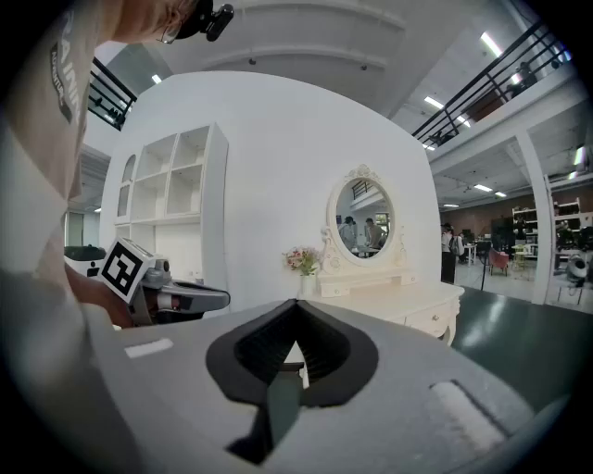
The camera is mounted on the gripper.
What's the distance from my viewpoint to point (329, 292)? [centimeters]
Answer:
75.6 cm
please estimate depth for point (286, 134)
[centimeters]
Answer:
94.2 cm
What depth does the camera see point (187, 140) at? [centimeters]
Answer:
73.4 cm
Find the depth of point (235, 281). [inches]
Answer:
35.6 in
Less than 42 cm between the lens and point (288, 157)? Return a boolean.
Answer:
false
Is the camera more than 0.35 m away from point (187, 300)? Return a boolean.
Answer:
false
